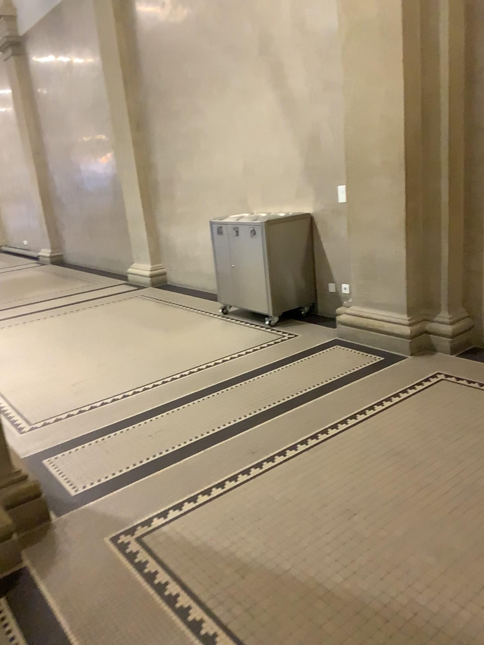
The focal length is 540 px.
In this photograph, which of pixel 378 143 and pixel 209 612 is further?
pixel 378 143

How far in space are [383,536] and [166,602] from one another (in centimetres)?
87

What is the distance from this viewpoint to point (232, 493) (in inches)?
99.5

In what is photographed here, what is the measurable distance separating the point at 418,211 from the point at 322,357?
4.26ft

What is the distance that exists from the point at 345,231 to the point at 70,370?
2539mm

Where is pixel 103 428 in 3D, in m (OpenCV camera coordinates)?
(-0.85, 0.70, 3.31)

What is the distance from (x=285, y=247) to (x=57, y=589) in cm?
352

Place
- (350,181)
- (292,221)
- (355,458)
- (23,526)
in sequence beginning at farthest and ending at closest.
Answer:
(292,221) > (350,181) > (355,458) > (23,526)

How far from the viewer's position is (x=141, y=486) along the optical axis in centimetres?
266

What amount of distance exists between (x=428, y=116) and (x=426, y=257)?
3.26 feet

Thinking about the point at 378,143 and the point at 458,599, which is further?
the point at 378,143

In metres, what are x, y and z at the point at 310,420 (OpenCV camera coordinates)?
(0.41, 0.62, 3.17)

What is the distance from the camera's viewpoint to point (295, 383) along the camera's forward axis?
373 cm

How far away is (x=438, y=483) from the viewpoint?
2.42 meters

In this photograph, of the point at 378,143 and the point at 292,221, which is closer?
the point at 378,143

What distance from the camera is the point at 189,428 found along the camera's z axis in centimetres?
321

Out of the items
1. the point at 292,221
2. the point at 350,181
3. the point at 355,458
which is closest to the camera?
the point at 355,458

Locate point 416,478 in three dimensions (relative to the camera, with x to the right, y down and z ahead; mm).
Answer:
(810, 756, 2480)

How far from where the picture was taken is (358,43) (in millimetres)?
3820

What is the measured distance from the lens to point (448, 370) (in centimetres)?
366

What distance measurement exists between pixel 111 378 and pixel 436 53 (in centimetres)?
331

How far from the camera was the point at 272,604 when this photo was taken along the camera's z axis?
185 centimetres

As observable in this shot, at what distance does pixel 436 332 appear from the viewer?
3998mm
